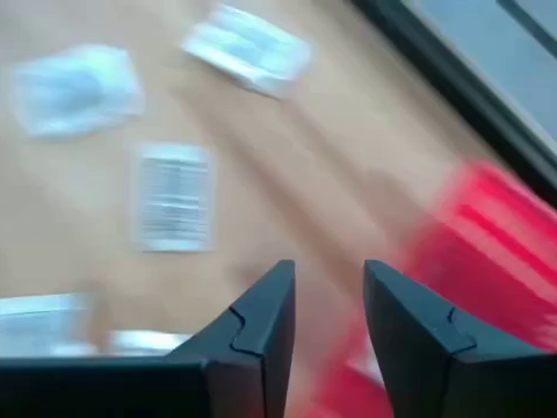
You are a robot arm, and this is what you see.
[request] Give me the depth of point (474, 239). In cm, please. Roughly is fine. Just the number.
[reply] 21
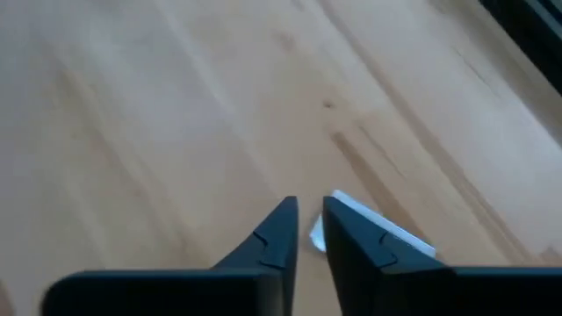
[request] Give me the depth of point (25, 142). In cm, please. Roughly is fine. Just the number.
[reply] 15
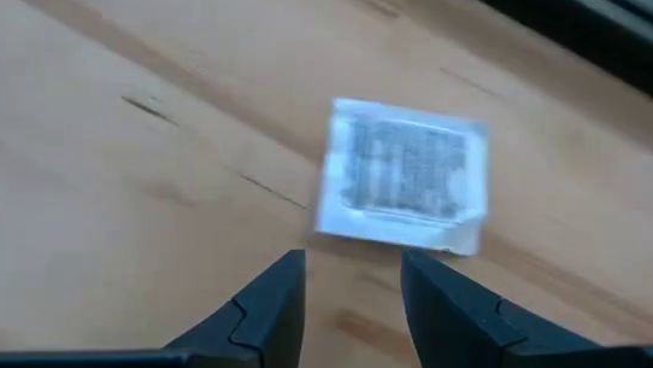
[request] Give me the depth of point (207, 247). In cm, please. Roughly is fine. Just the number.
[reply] 12
